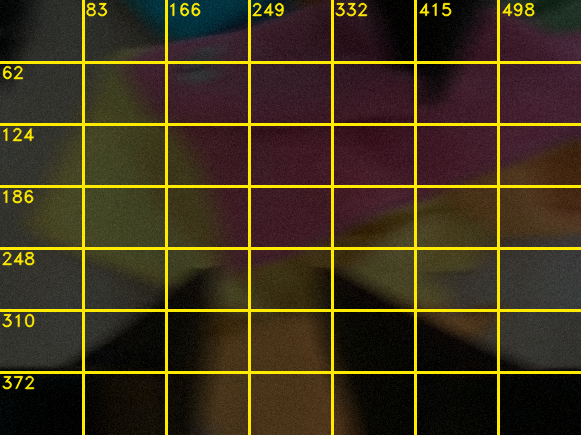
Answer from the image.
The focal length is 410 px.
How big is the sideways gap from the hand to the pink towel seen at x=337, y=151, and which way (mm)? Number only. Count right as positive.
41
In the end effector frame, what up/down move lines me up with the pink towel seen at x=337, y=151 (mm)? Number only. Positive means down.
-14
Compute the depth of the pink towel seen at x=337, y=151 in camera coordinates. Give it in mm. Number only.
201
